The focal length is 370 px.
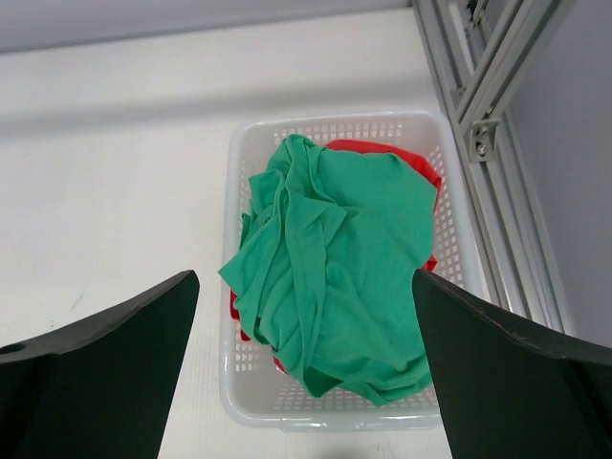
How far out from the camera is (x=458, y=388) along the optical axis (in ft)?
0.348

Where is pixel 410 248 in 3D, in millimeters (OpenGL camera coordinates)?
(103, -14, -372)

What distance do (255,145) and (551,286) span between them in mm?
413

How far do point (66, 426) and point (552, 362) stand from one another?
91mm

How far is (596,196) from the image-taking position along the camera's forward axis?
0.414m

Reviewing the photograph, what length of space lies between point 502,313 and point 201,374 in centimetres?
44.2

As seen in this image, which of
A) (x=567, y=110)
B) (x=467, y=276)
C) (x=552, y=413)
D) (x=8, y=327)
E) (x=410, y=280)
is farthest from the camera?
(x=8, y=327)

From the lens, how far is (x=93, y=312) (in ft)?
1.659

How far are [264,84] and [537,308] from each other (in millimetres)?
510

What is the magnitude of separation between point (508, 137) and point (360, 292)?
34.0 centimetres

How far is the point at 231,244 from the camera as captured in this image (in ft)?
1.362

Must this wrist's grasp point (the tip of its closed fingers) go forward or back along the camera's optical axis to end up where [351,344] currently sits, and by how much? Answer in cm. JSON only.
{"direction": "forward", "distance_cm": 17.5}

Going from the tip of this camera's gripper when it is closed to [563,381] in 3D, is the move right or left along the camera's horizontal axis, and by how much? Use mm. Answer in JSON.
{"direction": "right", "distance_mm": 44}

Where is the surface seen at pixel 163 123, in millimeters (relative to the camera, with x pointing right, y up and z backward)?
(-233, 180, -603)

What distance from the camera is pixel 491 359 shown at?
0.087m

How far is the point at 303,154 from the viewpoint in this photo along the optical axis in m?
0.380

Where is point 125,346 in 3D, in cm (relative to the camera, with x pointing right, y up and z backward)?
(-4.5, -2.8, -9.2)

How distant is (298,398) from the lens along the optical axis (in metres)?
0.391

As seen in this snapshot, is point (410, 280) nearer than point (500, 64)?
Yes

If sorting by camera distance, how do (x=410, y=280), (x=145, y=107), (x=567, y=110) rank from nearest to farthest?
1. (x=410, y=280)
2. (x=567, y=110)
3. (x=145, y=107)

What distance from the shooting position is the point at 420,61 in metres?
0.606

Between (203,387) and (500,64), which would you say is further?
(203,387)

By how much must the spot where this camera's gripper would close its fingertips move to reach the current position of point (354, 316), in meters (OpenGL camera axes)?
(0.041, -0.052, -0.166)

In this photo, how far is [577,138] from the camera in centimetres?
43.6

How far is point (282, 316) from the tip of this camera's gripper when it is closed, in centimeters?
18.6

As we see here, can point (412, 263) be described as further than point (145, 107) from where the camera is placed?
No

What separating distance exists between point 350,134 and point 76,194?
42.9 centimetres
